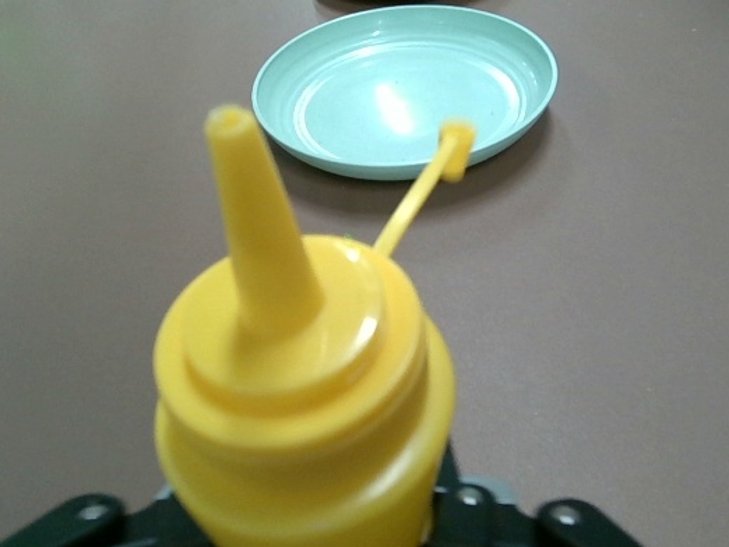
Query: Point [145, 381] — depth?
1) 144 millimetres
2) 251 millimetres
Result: 2
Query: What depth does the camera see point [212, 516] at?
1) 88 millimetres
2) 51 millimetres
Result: 1
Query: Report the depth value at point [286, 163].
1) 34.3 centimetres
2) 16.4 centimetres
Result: 1
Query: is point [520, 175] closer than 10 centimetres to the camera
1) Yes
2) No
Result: 2
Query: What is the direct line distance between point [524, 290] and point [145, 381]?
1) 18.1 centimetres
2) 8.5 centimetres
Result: 1
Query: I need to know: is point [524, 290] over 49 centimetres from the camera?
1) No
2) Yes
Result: 1
